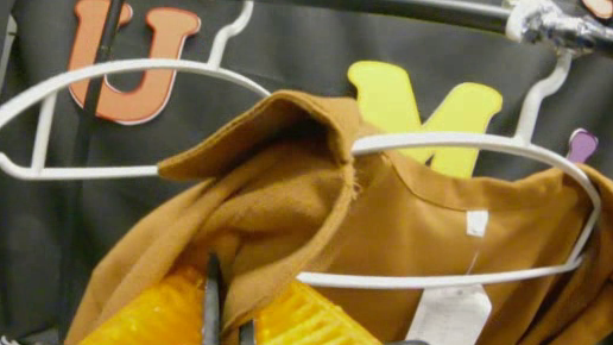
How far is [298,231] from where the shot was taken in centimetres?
13.3

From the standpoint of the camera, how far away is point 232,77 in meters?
0.31

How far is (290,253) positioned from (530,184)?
17.6 centimetres

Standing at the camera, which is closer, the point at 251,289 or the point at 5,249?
the point at 251,289

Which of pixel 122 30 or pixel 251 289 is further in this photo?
pixel 122 30

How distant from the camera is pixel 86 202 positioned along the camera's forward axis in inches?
30.70

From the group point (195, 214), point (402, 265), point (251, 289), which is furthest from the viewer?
point (402, 265)

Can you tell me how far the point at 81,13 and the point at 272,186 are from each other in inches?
33.05

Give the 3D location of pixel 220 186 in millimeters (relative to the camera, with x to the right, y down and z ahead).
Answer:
(-33, 7, 147)

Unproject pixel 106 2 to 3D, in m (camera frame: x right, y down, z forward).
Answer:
(-0.439, -0.410, 0.683)

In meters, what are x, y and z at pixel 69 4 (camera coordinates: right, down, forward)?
(-0.552, -0.426, 0.689)

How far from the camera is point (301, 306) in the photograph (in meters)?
0.12

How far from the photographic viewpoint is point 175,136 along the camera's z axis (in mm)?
757

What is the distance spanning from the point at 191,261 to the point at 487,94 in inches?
29.92

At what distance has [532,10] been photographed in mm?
160

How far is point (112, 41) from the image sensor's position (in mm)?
365

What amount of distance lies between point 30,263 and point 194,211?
0.98 metres

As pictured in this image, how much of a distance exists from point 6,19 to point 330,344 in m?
0.96

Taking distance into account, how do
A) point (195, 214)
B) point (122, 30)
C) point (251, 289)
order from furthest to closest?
point (122, 30) → point (195, 214) → point (251, 289)

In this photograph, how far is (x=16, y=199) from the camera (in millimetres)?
755

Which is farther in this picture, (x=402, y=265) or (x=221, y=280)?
(x=402, y=265)

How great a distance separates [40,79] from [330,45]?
0.68 meters

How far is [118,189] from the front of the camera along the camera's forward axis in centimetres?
76.8
